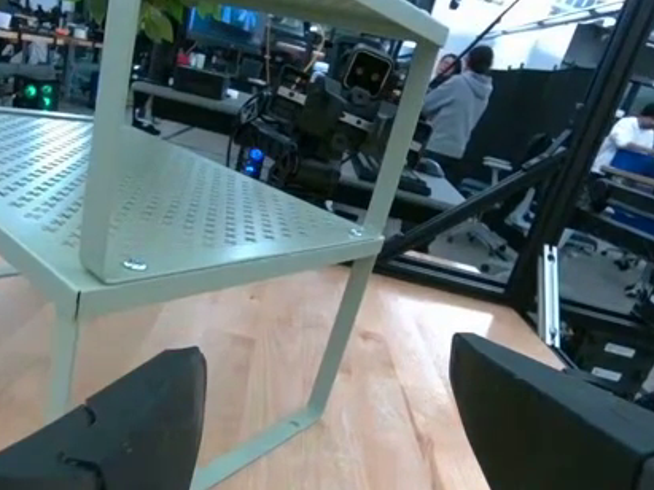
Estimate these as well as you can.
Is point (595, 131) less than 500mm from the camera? Nope.
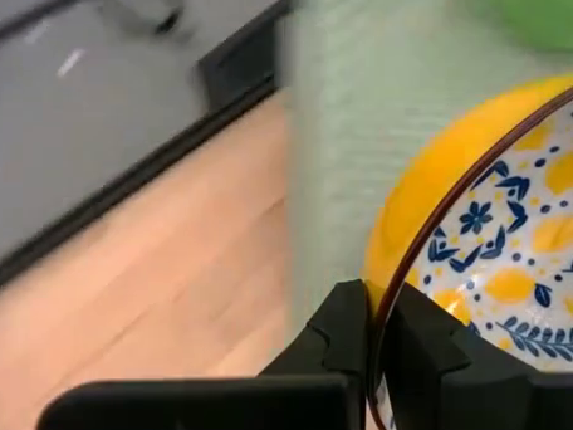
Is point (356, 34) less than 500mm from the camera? Yep.
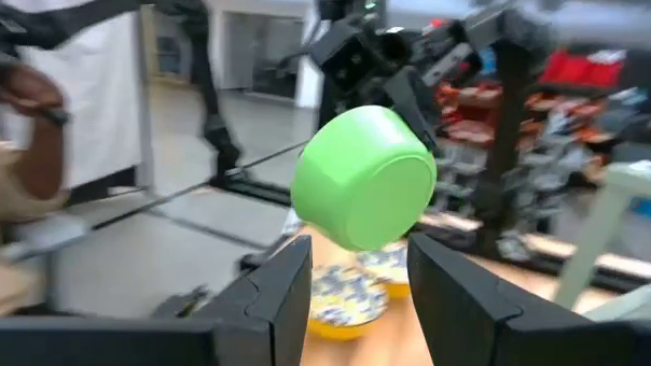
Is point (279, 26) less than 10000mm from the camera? Yep.
